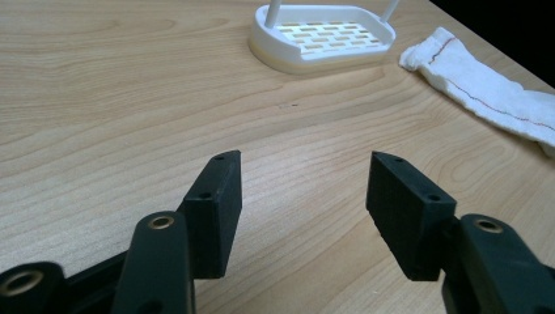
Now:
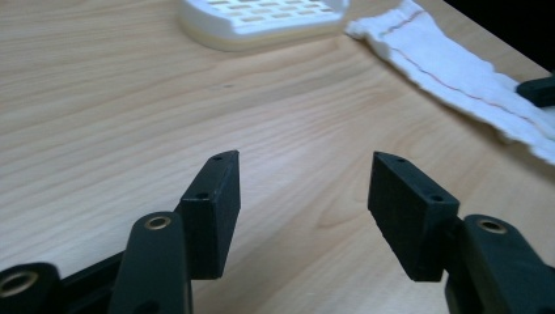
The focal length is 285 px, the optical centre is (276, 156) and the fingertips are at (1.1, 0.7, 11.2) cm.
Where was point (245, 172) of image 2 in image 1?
[311, 182]
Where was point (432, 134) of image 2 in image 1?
[475, 160]
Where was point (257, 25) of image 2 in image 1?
[316, 52]
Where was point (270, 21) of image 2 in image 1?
[327, 49]
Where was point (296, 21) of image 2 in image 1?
[350, 50]
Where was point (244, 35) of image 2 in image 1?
[306, 61]
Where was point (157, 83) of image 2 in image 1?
[237, 98]
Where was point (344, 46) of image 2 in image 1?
[390, 74]
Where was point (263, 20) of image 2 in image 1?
[322, 48]
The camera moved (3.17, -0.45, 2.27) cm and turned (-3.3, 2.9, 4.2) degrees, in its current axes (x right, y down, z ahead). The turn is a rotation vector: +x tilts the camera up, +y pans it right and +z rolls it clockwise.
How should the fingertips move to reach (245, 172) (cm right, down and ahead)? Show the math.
Same point in image 1: (311, 182)
Lens distortion: small
Without the rotation = (311, 182) rotated by (3.3, -2.9, -4.2) degrees = (298, 163)
Shift in x = 298 - 245 = 53 px
Pixels from centre = 298 - 276 = 22 px
Depth = (focal length * move right - pixels from centre * move ahead) / shift = (285 * 3.17 - 22 * 2.27) / 53 = (903.45 - 49.94) / 53 = 853.51 / 53 = 16.1 cm
Right of the camera = (x - centre x) * depth / focal length = (245 - 276) * 16.1 / 285 = -1.8 cm
Down from the camera = (y - centre y) * depth / focal length = (172 - 156) * 16.1 / 285 = 0.9 cm
From the fingertips = (right, down, depth) - fingertips = (-1.8, 0.9, 16.1) - (1.1, 0.7, 11.2) = (-2.9, 0.2, 4.9) cm
Would the fingertips close on that exact spot? no
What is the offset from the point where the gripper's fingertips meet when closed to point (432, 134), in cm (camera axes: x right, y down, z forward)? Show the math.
Same point in image 1: (475, 160)
Lens distortion: small
Without the rotation = (475, 160) rotated by (3.3, -2.9, -4.2) degrees = (454, 130)
Shift in x = 454 - 432 = 22 px
Pixels from centre = 454 - 276 = 178 px
Depth = (focal length * move right - pixels from centre * move ahead) / shift = (285 * 3.17 - 178 * 2.27) / 22 = (903.45 - 404.06) / 22 = 499.39 / 22 = 22.7 cm
Right of the camera ≈ 12.6 cm
Down from the camera ≈ -1.8 cm
From the fingertips = (right, down, depth) - fingertips = (12.6, -1.8, 22.7) - (1.1, 0.7, 11.2) = (11.5, -2.5, 11.5) cm
Would the fingertips close on that exact spot? no
